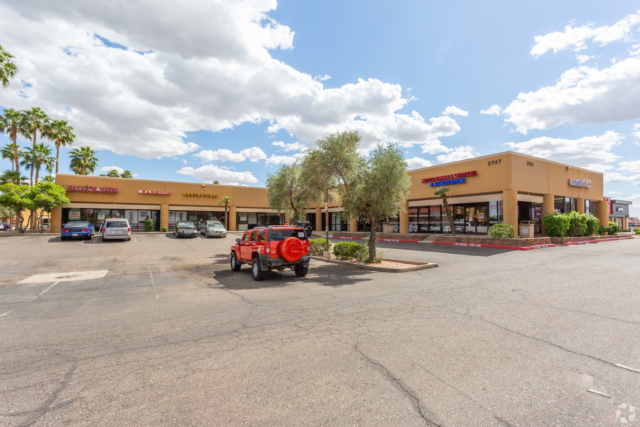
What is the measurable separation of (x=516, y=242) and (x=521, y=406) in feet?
63.3

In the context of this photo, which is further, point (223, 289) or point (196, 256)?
point (196, 256)

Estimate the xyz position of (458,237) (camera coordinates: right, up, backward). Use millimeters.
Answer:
(10034, -1761, -22422)

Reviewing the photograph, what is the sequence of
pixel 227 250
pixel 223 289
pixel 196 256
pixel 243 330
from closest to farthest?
pixel 243 330
pixel 223 289
pixel 196 256
pixel 227 250

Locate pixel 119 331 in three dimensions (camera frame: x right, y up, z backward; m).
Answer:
(-3.45, -2.04, -5.35)

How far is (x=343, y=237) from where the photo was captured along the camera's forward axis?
3212 cm

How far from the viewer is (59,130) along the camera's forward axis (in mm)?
38156

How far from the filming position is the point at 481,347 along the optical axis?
14.9 ft

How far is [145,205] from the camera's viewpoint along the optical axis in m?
34.9

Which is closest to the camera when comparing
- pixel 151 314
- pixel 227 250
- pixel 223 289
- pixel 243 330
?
pixel 243 330

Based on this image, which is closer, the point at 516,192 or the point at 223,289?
the point at 223,289

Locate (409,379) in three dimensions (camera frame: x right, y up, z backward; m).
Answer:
(1.03, -1.92, -3.59)

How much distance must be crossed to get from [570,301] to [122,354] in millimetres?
9007

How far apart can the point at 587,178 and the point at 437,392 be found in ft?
117

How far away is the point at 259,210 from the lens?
4103cm

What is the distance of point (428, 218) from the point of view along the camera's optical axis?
28891 millimetres

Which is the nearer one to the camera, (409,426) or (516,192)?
(409,426)

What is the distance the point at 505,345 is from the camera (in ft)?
15.1

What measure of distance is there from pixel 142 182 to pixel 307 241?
30.6 metres

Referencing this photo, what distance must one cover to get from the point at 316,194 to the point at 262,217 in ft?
79.1

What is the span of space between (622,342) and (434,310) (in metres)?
2.84

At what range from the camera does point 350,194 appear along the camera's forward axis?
47.9 feet

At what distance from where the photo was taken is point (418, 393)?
10.8 feet
